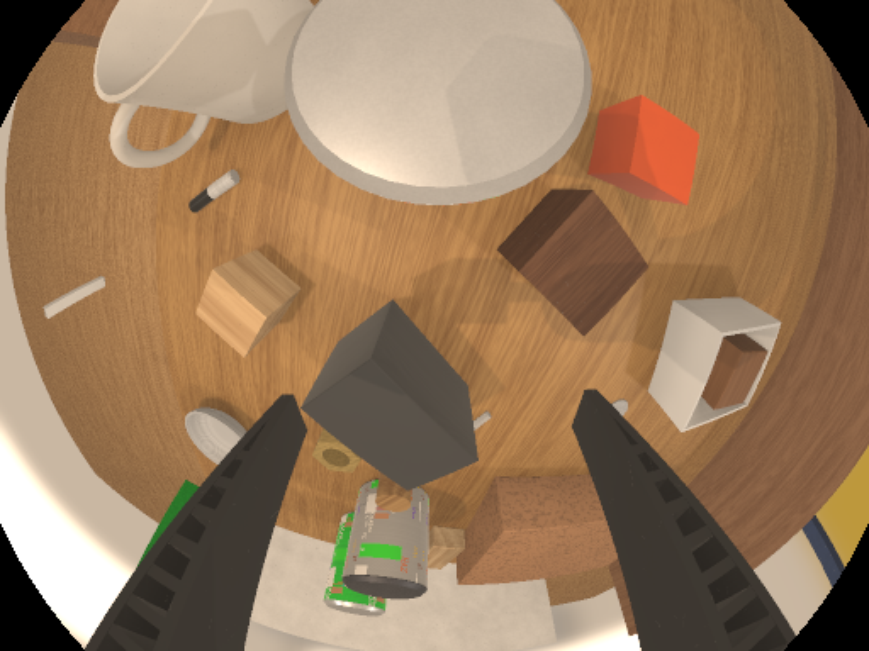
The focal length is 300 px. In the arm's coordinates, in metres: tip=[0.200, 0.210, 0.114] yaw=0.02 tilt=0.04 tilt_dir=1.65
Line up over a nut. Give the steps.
Nut: at (335, 456)
Spot straight below the gripper: (437, 298)
Gap right in the picture ≈ -0.093 m
Gap up in the picture ≈ -0.142 m
Picture right, in the arm's axes = (cos(yaw), sin(yaw)) = (cos(0.02), sin(0.02)) = (1.000, 0.020)
Picture up, in the arm's axes = (-sin(yaw), cos(yaw)) = (-0.020, 1.000)
Move = gap right × picture right + gap up × picture up = -0.093 × (1.000, 0.020) + (-0.142) × (-0.020, 1.000) = (-0.090, -0.144) m
Goal = tip + move = (0.200, 0.210) + (-0.090, -0.144) = (0.110, 0.066) m
Distance to move = √((-0.090)² + (-0.144)²) = 0.170 m
Already lined up (within 0.02 m)? 0.170 ≥ 0.02, so no
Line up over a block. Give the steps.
Block: at (396, 400)
Spot straight below the gripper: (437, 298)
Gap right in the picture ≈ -0.019 m
Gap up in the picture ≈ -0.023 m
Picture right, in the arm's axes = (cos(yaw), sin(yaw)) = (cos(0.02), sin(0.02)) = (1.000, 0.020)
Picture up, in the arm's axes = (-sin(yaw), cos(yaw)) = (-0.020, 1.000)
Move = gap right × picture right + gap up × picture up = -0.019 × (1.000, 0.020) + (-0.023) × (-0.020, 1.000) = (-0.019, -0.023) m
Goal = tip + move = (0.200, 0.210) + (-0.019, -0.023) = (0.181, 0.187) m
Distance to move = √((-0.019)² + (-0.023)²) = 0.030 m
Already lined up (within 0.02 m)? 0.030 ≥ 0.02, so no
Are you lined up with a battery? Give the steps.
Battery: at (214, 190)
Spot straight below the gripper: (437, 298)
Gap right in the picture ≈ -0.141 m
Gap up in the picture ≈ 0.085 m
Picture right, in the arm's axes = (cos(yaw), sin(yaw)) = (cos(0.02), sin(0.02)) = (1.000, 0.020)
Picture up, in the arm's axes = (-sin(yaw), cos(yaw)) = (-0.020, 1.000)
Move = gap right × picture right + gap up × picture up = -0.141 × (1.000, 0.020) + 0.085 × (-0.020, 1.000) = (-0.143, 0.082) m
Goal = tip + move = (0.200, 0.210) + (-0.143, 0.082) = (0.057, 0.292) m
Distance to move = √((-0.143)² + 0.082²) = 0.165 m
Lined up (within 0.02 m)? 0.165 ≥ 0.02, so no
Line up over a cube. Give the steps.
Cube: at (645, 151)
Spot straight below the gripper: (437, 298)
Gap right in the picture ≈ 0.104 m
Gap up in the picture ≈ 0.095 m
Picture right, in the arm's axes = (cos(yaw), sin(yaw)) = (cos(0.02), sin(0.02)) = (1.000, 0.020)
Picture up, in the arm's axes = (-sin(yaw), cos(yaw)) = (-0.020, 1.000)
Move = gap right × picture right + gap up × picture up = 0.104 × (1.000, 0.020) + 0.095 × (-0.020, 1.000) = (0.102, 0.097) m
Goal = tip + move = (0.200, 0.210) + (0.102, 0.097) = (0.302, 0.307) m
Distance to move = √(0.102² + 0.097²) = 0.141 m
Already lined up (within 0.02 m)? 0.141 ≥ 0.02, so no
